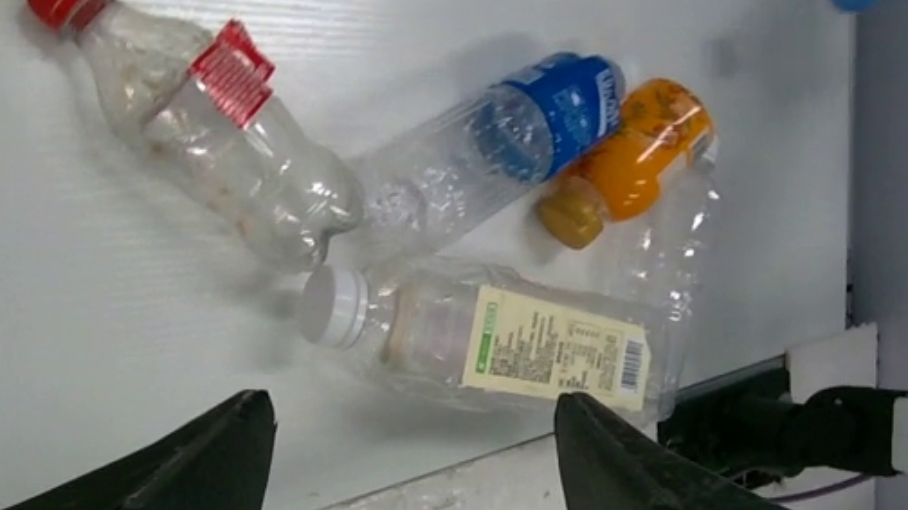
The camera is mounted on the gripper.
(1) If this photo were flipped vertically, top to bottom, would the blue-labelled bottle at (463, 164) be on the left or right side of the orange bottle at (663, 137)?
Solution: left
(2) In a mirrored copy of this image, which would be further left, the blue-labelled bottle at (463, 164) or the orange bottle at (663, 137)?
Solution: the orange bottle
